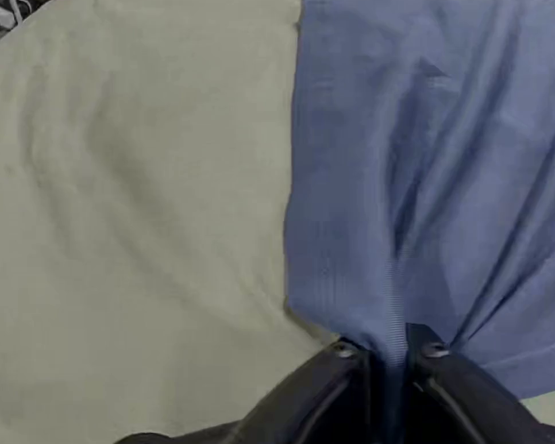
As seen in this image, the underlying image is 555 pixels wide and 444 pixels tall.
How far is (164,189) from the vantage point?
156 mm

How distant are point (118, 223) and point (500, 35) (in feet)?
0.958

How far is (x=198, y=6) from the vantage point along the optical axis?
30.0 cm

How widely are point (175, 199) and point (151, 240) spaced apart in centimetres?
2.2

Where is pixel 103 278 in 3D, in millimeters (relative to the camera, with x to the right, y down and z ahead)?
(-80, 26, 139)

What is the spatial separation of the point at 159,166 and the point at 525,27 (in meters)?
0.312

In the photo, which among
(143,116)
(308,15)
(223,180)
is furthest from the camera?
(308,15)

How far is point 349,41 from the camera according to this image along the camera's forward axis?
0.663ft

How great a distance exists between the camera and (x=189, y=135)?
174 mm

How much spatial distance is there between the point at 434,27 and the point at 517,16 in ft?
0.346

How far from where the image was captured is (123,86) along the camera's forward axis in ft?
0.717

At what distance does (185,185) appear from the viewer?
15.7 cm

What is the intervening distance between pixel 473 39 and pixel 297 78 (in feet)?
0.467

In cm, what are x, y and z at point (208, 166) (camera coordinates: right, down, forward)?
(-3.5, -2.6, 16.0)

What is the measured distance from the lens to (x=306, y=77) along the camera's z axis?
0.183 metres

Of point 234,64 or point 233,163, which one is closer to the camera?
point 233,163

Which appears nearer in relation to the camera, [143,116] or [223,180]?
[223,180]

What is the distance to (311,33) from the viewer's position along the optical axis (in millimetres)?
215

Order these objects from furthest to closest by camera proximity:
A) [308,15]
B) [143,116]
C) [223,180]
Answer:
[308,15]
[143,116]
[223,180]

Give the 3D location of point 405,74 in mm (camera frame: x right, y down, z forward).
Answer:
(69, -84, 161)

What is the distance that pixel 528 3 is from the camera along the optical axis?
218 millimetres

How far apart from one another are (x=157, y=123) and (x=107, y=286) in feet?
0.316
